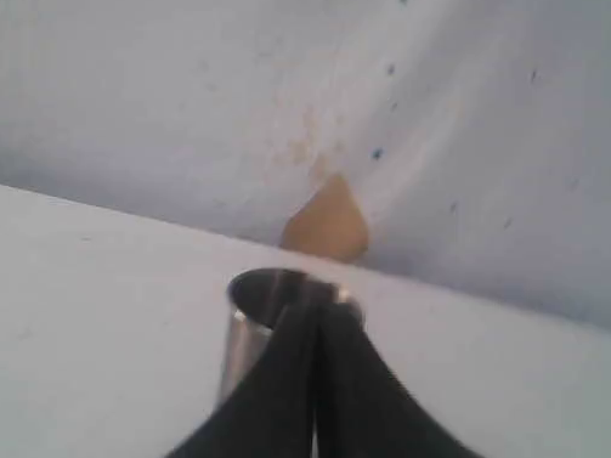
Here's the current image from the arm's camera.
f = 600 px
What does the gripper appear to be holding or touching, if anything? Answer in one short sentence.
The dark gripper overlaps the rim of a metal cup and seems to be touching or gripping it.
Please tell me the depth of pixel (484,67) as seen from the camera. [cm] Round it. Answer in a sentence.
Pixel (484,67) lies at roughly 70 cm from the camera.
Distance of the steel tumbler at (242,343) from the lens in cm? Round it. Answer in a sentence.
The steel tumbler at (242,343) lies at roughly 36 cm from the camera.
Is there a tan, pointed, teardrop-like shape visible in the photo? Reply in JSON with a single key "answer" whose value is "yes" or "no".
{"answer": "yes"}
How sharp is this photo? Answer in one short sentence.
The photo is blurry, with soft edges and little fine detail.
